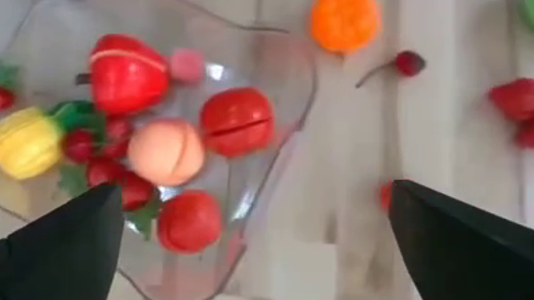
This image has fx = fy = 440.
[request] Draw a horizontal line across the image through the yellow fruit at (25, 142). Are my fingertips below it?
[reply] yes
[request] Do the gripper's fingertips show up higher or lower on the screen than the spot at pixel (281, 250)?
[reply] higher
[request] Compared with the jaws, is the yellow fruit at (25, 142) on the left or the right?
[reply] left
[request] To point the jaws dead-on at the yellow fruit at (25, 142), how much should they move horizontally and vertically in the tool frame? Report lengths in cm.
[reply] left by 15.3 centimetres / down by 6.5 centimetres
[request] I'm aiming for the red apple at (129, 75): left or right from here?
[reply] left
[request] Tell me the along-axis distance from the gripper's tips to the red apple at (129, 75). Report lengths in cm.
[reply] 20.8 centimetres
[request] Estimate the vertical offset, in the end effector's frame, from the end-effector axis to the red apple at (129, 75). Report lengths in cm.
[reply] down by 2.1 centimetres
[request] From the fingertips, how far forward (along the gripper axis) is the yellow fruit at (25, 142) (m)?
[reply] 0.189 metres
